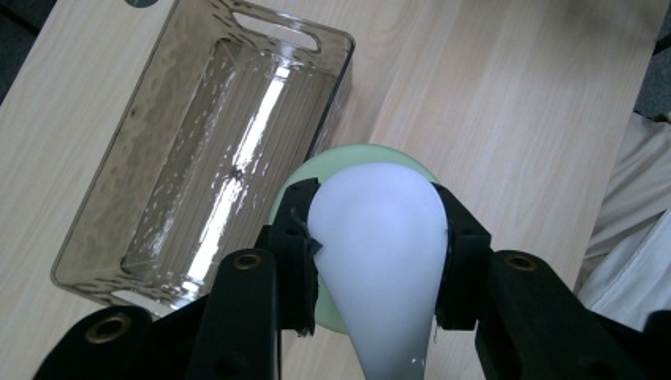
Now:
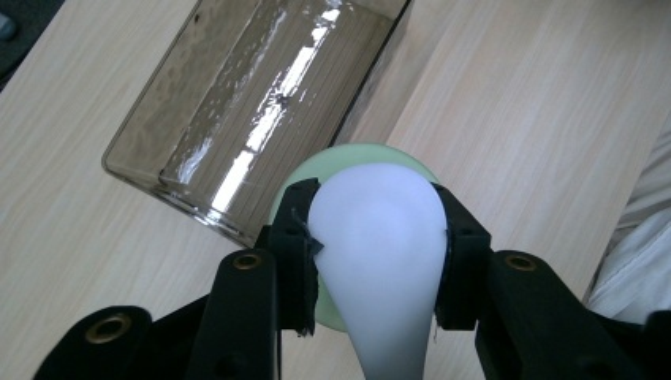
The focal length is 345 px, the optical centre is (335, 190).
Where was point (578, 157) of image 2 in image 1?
[537, 198]
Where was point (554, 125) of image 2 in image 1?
[510, 168]
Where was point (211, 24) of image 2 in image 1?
[151, 113]
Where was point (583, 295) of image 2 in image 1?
hidden
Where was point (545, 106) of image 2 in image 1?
[499, 150]
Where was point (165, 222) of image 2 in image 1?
hidden
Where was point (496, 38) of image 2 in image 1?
[443, 85]
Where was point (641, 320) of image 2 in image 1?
hidden
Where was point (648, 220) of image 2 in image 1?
[617, 248]
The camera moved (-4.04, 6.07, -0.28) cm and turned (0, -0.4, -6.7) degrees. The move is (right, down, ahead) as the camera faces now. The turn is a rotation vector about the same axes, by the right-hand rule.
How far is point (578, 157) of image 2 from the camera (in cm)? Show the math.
Same point in image 1: (537, 198)
Lens distortion: small
Without the rotation = (537, 198) rotated by (0, 0.4, 6.7) degrees = (538, 222)
Shift in y = 222 − 157 = 65 px
Pixels from centre = 222 − 190 = 32 px
Depth = (focal length × move down − pixels from centre × move ahead) / shift = (345 × 6.07 − 32 × (-0.28)) / 65 = (2094.15 − (-8.96)) / 65 = 2103.11 / 65 = 32.4 cm
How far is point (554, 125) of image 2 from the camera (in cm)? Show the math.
Same point in image 1: (510, 168)
Lens distortion: small
Without the rotation = (510, 168) rotated by (0, 0.4, 6.7) degrees = (514, 189)
Shift in y = 189 − 125 = 64 px
Pixels from centre = 189 − 190 = -1 px
Depth = (focal length × move down − pixels from centre × move ahead) / shift = (345 × 6.07 − (-1) × (-0.28)) / 64 = (2094.15 − 0.28) / 64 = 2093.87 / 64 = 32.7 cm
